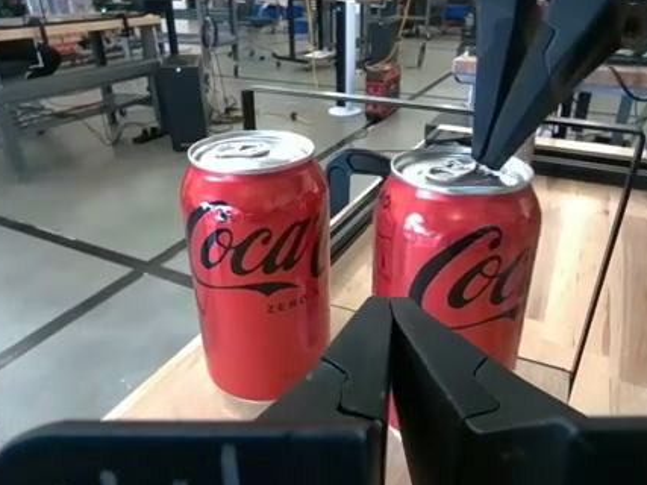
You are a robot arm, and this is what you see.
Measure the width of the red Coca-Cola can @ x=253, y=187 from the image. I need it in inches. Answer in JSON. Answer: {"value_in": 2.4}
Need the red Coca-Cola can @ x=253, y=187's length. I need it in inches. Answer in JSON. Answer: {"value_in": 5.0}
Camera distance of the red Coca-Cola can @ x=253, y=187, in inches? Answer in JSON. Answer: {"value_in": 7.5}
